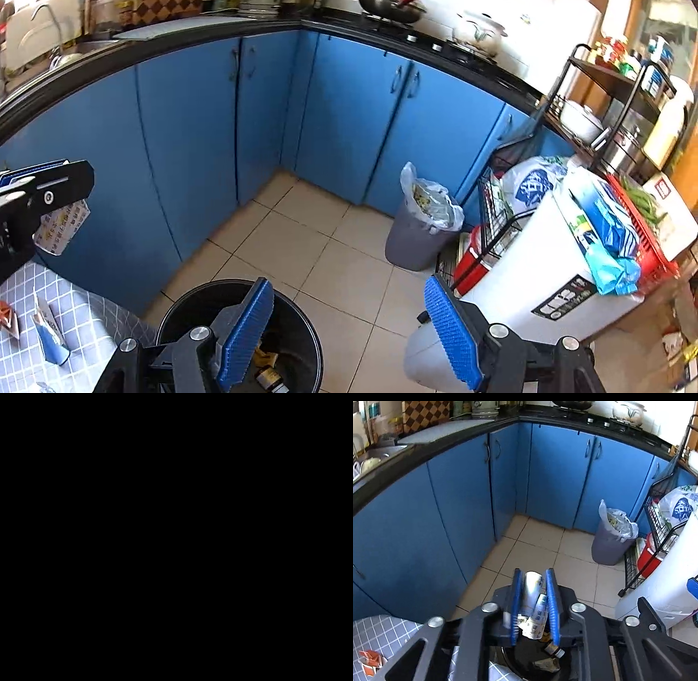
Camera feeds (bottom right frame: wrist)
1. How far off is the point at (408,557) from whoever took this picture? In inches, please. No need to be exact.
18
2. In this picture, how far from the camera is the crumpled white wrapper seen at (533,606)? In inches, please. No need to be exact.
4
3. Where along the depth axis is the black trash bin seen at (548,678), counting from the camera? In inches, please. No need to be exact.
16
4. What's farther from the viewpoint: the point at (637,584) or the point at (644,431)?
point at (644,431)
